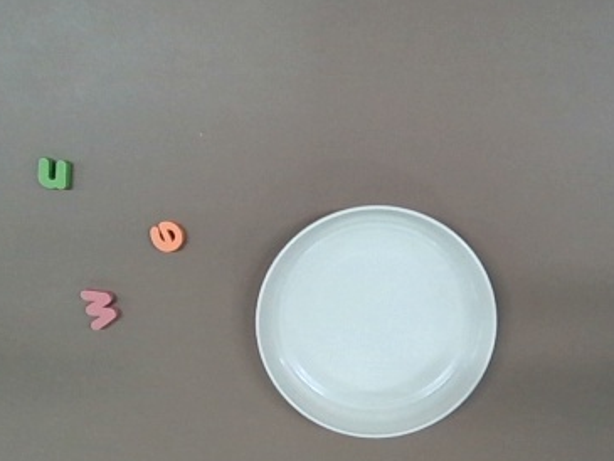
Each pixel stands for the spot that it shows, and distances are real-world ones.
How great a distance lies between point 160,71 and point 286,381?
0.900 feet

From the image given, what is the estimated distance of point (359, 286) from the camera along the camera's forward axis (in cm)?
54.7

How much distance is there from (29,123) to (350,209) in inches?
10.75

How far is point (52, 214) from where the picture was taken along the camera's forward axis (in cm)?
56.4

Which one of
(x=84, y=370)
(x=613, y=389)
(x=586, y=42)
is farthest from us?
(x=84, y=370)

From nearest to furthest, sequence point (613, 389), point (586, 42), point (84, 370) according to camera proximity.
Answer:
point (586, 42) → point (613, 389) → point (84, 370)

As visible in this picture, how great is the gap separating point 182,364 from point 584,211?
36.8 cm

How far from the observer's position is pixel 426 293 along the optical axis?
0.542 m

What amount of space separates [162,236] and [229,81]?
13.9 cm

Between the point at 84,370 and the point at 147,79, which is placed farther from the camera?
the point at 84,370

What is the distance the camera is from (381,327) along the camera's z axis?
0.550m

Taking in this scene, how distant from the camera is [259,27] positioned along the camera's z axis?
1.735ft

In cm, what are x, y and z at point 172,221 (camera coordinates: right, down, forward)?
(-11.1, -0.7, 55.6)

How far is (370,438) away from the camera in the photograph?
569 millimetres

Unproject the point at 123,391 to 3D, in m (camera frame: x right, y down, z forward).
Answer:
(-0.161, 0.143, 0.582)

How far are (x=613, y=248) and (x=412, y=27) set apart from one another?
0.808 ft

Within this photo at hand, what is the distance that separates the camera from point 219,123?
21.34 inches

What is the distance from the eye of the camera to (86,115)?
550 mm

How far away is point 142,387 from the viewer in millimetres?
581

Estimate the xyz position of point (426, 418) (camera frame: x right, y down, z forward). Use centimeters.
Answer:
(10.3, 16.2, 54.7)

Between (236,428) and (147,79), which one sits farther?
(236,428)

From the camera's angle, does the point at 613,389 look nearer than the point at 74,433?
Yes

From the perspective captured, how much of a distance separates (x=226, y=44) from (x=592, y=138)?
0.306 meters
